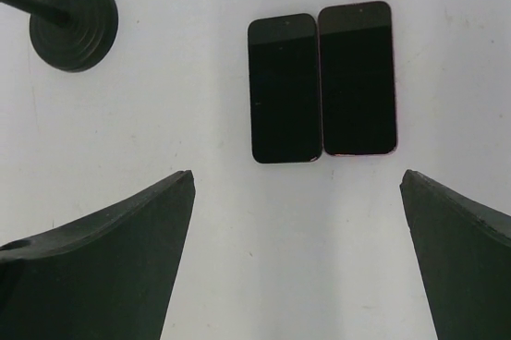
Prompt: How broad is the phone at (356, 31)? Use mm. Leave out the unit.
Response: 69

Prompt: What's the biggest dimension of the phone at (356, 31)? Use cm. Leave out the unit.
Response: 14.5

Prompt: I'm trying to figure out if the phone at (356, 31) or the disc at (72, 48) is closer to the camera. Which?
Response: phone

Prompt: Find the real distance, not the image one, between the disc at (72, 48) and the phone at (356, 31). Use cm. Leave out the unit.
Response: 32.1

